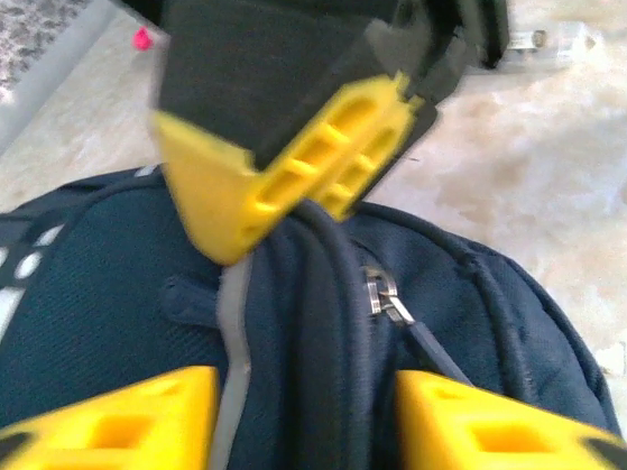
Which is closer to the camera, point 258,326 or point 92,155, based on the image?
point 258,326

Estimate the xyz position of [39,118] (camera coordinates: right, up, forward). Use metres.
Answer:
(-0.344, 0.146, 0.539)

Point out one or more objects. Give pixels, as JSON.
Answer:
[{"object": "backpack", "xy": [84, 295]}]

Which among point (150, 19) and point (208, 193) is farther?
point (150, 19)

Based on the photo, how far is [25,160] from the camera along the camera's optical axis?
48.8 centimetres

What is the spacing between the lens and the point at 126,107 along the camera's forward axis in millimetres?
495

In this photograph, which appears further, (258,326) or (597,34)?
(597,34)

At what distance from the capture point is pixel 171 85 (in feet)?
0.331

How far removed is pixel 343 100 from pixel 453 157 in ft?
0.829

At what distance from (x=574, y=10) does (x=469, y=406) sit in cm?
42.9

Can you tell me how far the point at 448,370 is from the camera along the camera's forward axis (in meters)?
0.095

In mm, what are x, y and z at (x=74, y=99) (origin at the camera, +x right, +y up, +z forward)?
(-300, 170, 541)

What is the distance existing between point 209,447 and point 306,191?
6.2 centimetres

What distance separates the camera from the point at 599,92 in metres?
0.322

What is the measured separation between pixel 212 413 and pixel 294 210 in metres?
0.050

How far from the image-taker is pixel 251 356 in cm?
10.4

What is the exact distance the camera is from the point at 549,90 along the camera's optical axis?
13.23 inches

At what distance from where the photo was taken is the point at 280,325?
0.348ft
